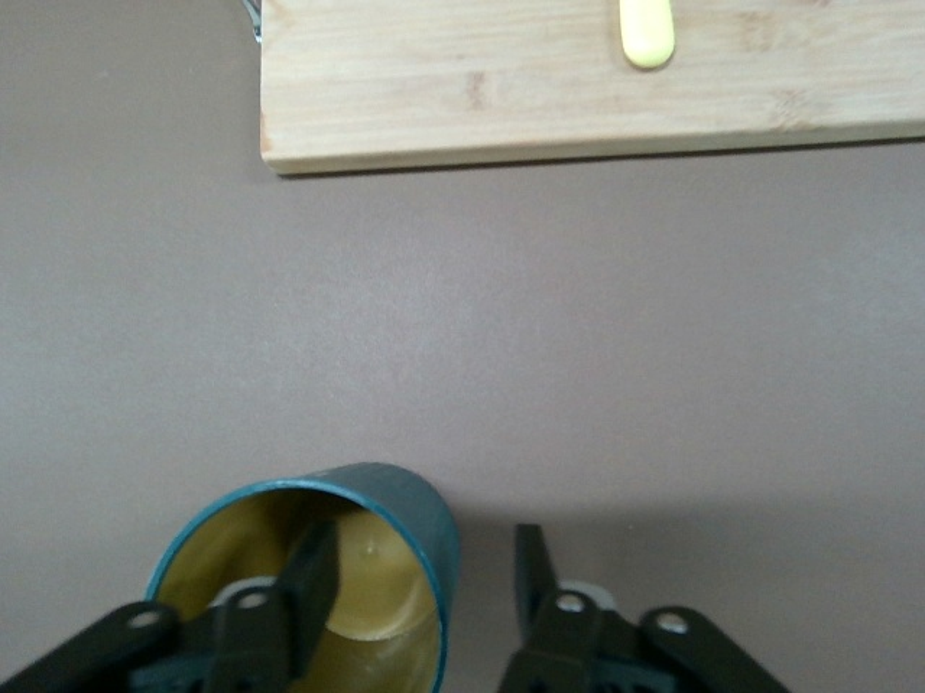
[INFO] required lateral move for the cutting board located at (370, 83): left
